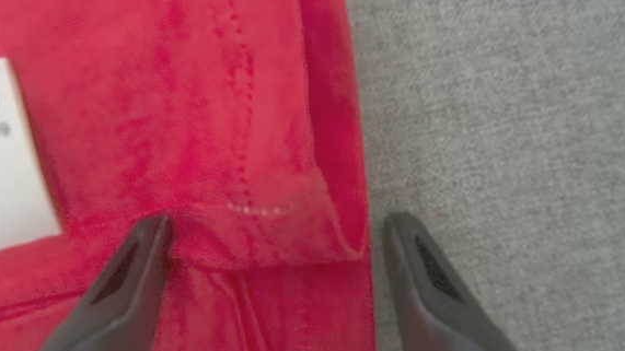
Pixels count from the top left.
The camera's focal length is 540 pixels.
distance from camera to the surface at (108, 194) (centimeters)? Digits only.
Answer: 10.1
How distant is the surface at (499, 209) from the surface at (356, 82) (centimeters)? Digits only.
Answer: 3.7
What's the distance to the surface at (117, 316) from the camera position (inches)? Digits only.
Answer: 3.1
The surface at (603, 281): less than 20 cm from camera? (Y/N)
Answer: Y
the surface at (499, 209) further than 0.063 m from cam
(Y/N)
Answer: Y
